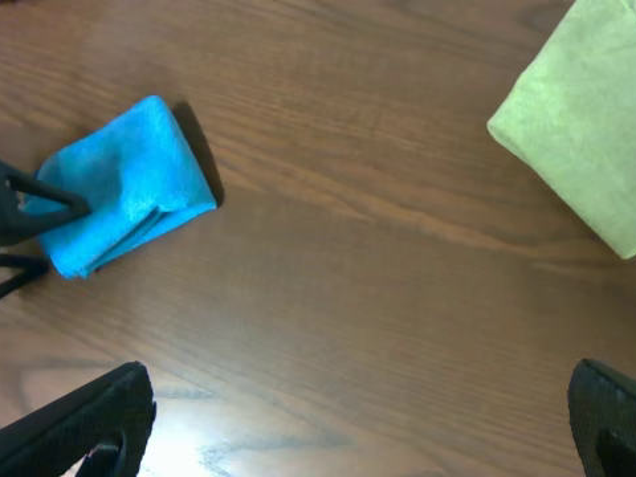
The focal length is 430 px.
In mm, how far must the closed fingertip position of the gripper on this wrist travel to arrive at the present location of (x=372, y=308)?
272

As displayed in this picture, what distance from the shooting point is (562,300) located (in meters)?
0.342

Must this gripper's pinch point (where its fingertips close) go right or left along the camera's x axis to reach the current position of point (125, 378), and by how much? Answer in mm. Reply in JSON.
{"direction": "left", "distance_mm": 48}

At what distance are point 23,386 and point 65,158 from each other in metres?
0.201

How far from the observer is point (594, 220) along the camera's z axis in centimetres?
34.0

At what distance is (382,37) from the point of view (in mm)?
438

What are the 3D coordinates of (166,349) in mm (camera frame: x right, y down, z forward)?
(-128, 95, 379)

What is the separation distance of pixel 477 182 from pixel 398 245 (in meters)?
0.095

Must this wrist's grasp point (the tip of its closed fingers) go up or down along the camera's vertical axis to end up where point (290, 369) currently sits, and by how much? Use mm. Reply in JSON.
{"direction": "down", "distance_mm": 73}

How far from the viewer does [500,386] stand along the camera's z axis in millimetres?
331

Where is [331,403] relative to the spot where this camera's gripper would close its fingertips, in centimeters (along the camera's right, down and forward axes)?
(0.4, 9.9, 25.2)

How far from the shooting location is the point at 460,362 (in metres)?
0.341

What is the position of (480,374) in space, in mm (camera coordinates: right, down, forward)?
(131, 109, 336)

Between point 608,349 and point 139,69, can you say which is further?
point 139,69

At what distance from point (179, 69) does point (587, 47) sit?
408mm

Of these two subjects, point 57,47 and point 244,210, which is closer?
point 244,210

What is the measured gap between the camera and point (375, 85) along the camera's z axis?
0.423m

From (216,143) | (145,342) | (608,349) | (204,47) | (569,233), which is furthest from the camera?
(204,47)

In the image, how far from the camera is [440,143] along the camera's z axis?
39.6 cm

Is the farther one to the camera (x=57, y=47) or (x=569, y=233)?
(x=57, y=47)

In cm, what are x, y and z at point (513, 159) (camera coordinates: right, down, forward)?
(18.0, -7.3, 38.1)

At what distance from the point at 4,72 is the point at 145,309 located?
1.048 feet

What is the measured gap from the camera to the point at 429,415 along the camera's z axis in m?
0.333

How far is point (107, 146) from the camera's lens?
1.307ft

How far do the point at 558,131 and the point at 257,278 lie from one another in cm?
29.6

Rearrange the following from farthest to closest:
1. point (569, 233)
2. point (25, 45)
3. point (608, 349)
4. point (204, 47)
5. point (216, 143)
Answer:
point (25, 45) → point (204, 47) → point (216, 143) → point (569, 233) → point (608, 349)

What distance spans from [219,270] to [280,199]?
84 millimetres
